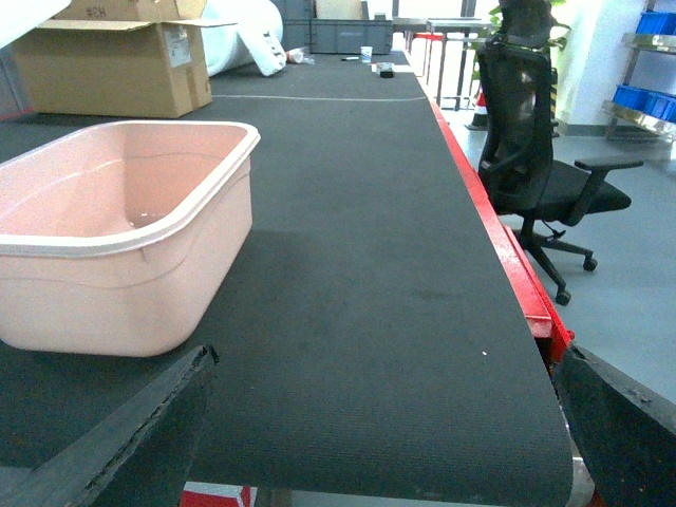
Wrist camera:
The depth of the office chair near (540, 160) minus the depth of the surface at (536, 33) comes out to 207 mm.
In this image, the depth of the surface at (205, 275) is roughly 413 mm.
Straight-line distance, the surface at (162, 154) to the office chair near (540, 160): 1418 mm.
